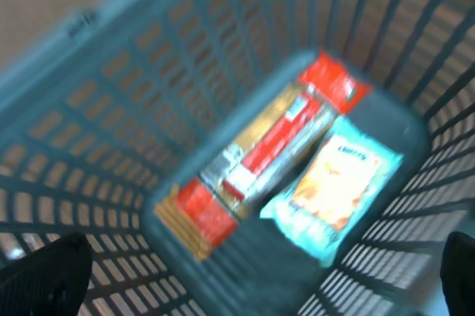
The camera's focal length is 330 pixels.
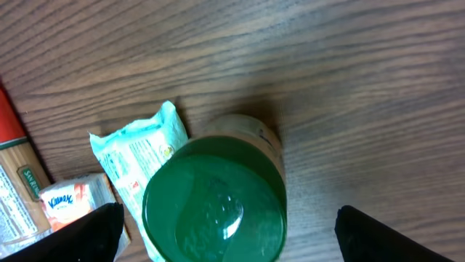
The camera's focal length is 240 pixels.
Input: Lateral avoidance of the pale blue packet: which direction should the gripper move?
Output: Right.
